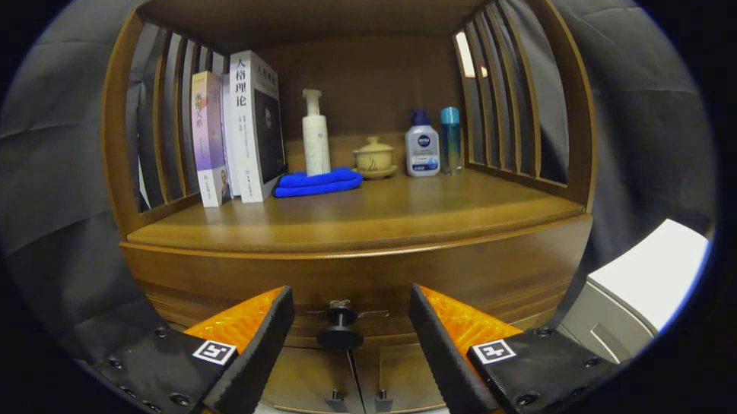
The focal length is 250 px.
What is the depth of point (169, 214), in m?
0.29
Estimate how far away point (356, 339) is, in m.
0.15
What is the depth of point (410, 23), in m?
0.40
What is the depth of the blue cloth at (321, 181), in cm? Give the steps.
True size ~ 13.2 cm
Opposite edges: (276, 187), (361, 177)
Size in pixels = sqrt((361 - 276)**2 + (187 - 177)**2) = 86 px
Distance = focal length * true size / size in pixels = 250 * 13.2 / 86 = 38.4 cm
